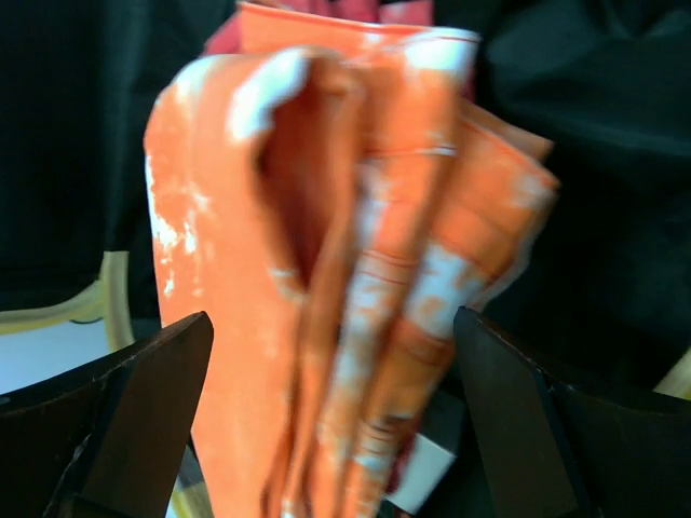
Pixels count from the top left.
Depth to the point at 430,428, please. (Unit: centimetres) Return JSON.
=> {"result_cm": 23.0}
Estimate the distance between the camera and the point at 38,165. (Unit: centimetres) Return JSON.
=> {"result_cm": 36.1}
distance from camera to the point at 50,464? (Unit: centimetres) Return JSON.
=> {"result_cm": 6.8}
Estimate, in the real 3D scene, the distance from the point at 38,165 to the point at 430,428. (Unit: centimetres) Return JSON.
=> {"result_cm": 37.8}
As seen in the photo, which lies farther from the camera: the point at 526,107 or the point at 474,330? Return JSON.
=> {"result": "point at 526,107"}
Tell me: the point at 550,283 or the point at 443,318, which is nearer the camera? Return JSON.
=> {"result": "point at 443,318"}
